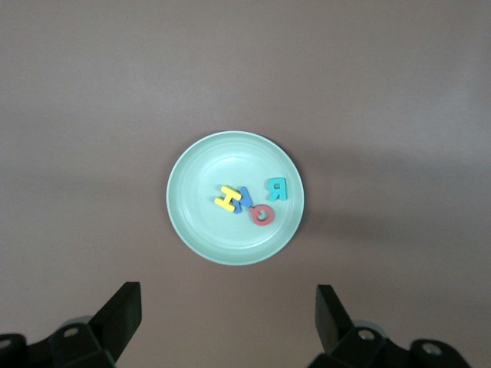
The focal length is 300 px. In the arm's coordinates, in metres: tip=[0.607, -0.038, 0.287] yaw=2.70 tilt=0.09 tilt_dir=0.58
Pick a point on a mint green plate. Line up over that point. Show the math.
Mint green plate: at (235, 160)
Where the gripper would land: (249, 197)
Gap right in the image ≈ -0.019 m
Gap up in the image ≈ 0.055 m
Image right, in the arm's axes = (cos(yaw), sin(yaw)) = (cos(2.70), sin(2.70)) = (-0.904, 0.427)
Image up, in the arm's axes = (-sin(yaw), cos(yaw)) = (-0.427, -0.904)
Move = gap right · image right + gap up · image up = -0.019 · (-0.904, 0.427) + 0.055 · (-0.427, -0.904) = (-0.006, -0.058) m
New position = tip + move = (0.607, -0.038) + (-0.006, -0.058) = (0.601, -0.096) m
Length of the move = √((-0.006)² + (-0.058)²) = 0.058 m
Lined up already (within 0.02 m)? 0.058 ≥ 0.02, so no
